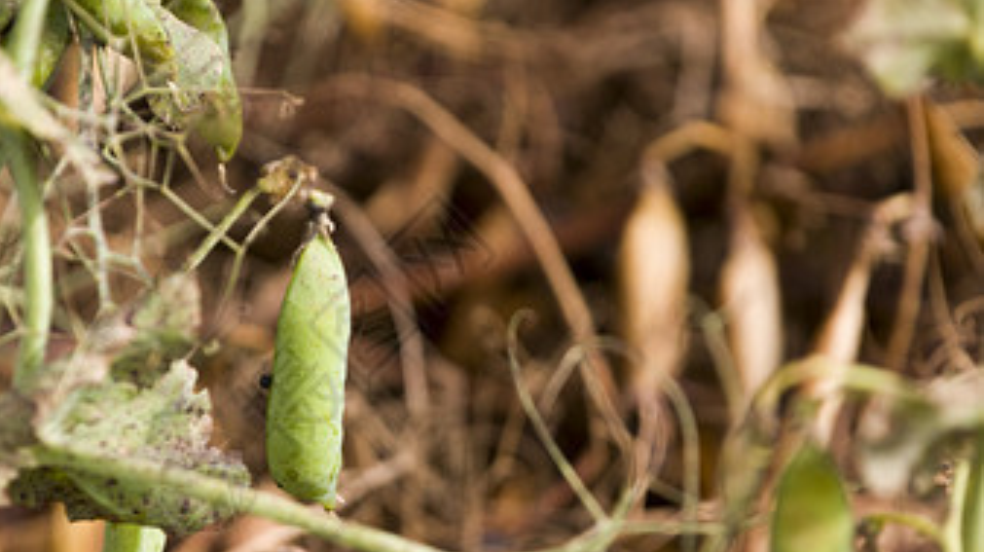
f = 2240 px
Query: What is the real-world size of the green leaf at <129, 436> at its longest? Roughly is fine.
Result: 0.04m
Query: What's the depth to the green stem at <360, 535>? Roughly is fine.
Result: 0.41m
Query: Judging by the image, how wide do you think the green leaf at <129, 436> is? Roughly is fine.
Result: 0.03m
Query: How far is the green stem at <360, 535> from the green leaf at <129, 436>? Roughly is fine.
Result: 0.06m
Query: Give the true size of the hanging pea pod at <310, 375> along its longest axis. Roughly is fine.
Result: 0.06m
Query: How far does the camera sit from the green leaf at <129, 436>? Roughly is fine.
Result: 0.44m
